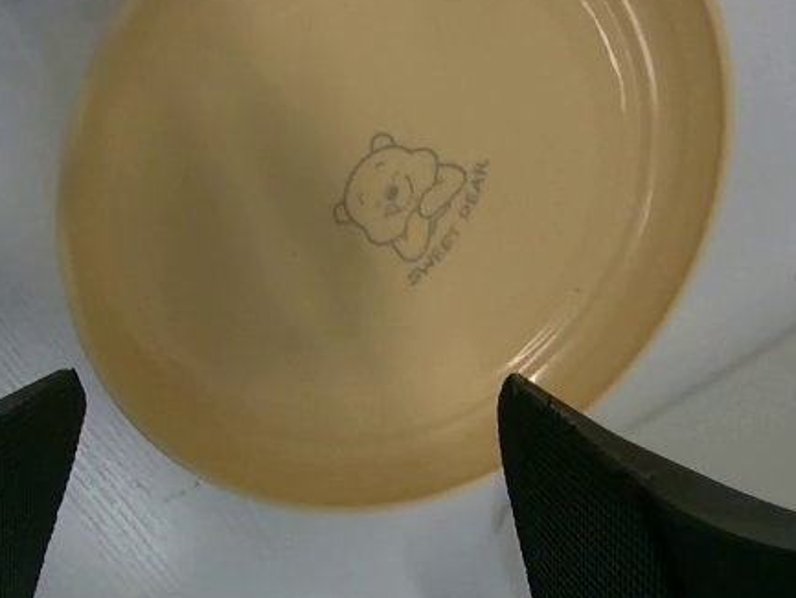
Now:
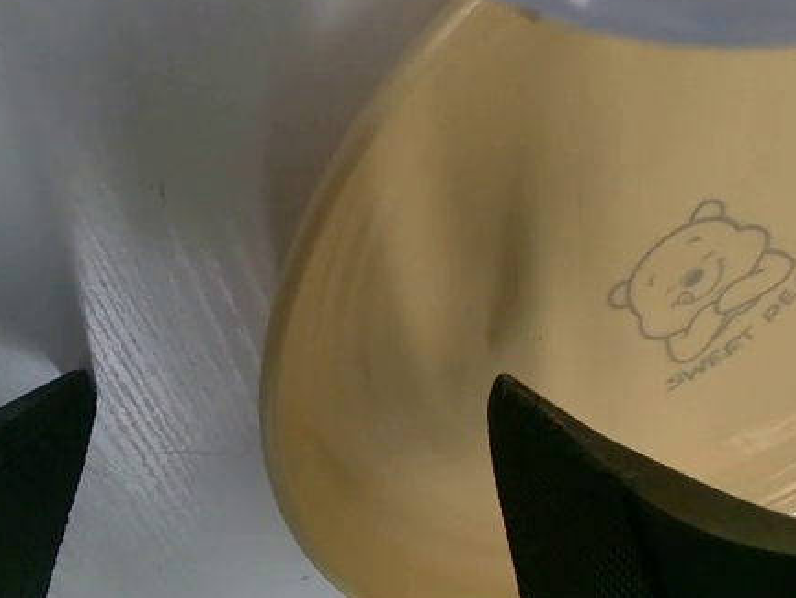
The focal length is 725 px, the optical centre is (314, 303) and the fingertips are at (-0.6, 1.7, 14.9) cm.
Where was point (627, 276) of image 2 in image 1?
[341, 198]
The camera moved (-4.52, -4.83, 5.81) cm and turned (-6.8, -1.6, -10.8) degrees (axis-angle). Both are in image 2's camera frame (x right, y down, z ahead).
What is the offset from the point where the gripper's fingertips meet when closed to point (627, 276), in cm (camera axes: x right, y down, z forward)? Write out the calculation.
Match in image 1: (341, 198)
Lens distortion: small
Corrected for the turn = (341, 198) rotated by (6.8, 1.6, 10.8) degrees = (390, 118)
Shift in x = 390 - 627 = -237 px
Pixels from centre = 390 - 314 = 76 px
Depth = (focal length * move right - pixels from centre * move ahead) / shift = (725 * (-4.52) - 76 * 5.81) / (-237) = (-3277 - 441.56) / (-237) = -3718.56 / (-237) = 15.7 cm
Right of the camera = (x - centre x) * depth / focal length = (627 - 314) * 15.7 / 725 = 6.8 cm
Down from the camera = (y - centre y) * depth / focal length = (276 - 303) * 15.7 / 725 = -0.6 cm
From the fingertips = (right, down, depth) - fingertips = (6.8, -0.6, 15.7) - (-0.6, 1.7, 14.9) = (7.4, -2.3, 0.8) cm
Between the fingers? no
